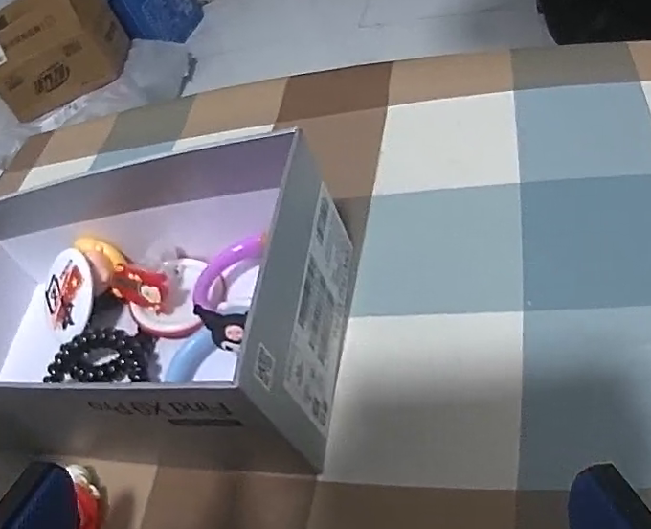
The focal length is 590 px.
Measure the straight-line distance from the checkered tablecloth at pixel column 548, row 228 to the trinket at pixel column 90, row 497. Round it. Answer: 20 cm.
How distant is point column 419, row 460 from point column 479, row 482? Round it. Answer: 2 cm.
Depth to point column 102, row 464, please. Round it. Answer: 21 cm.
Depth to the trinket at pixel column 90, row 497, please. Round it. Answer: 19 cm.
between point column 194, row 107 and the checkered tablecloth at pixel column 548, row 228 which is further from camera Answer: Point column 194, row 107.
